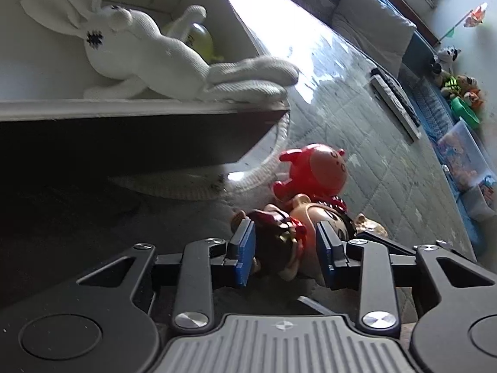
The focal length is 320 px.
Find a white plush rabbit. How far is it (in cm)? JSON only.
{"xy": [126, 47], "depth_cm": 18.2}
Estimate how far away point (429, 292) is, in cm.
7.4
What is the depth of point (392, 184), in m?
0.437
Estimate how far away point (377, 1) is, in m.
1.859
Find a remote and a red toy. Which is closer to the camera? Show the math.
Remote: at (381, 86), depth ≈ 63.4 cm
Red toy: at (318, 167), depth ≈ 25.8 cm
Depths: 25.8 < 63.4
Closer: red toy
